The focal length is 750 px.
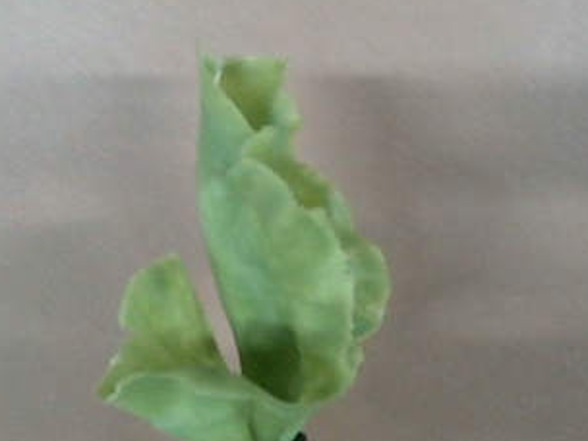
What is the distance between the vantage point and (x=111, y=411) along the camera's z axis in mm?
233

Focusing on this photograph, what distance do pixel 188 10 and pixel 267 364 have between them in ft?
0.369

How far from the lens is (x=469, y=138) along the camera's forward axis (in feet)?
0.699

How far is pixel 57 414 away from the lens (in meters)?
0.234

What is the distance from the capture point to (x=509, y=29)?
8.13 inches

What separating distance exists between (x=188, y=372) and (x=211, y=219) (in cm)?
2.9

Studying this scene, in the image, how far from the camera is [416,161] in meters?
0.215

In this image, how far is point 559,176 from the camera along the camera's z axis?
0.215m

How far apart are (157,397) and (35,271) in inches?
3.91

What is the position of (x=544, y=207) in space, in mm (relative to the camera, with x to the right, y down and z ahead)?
(73, -4, 216)

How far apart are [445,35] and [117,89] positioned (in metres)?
0.094

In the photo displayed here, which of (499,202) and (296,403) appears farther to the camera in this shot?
(499,202)

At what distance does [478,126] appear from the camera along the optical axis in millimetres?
212

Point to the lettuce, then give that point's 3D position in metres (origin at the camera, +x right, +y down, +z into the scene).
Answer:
(254, 323), at (-0.007, 0.019, 0.137)

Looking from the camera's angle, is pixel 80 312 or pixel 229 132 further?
pixel 80 312

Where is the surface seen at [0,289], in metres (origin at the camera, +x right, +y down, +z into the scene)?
(-0.088, 0.021, 0.226)

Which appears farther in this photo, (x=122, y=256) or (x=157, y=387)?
(x=122, y=256)

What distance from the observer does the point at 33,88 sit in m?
0.213
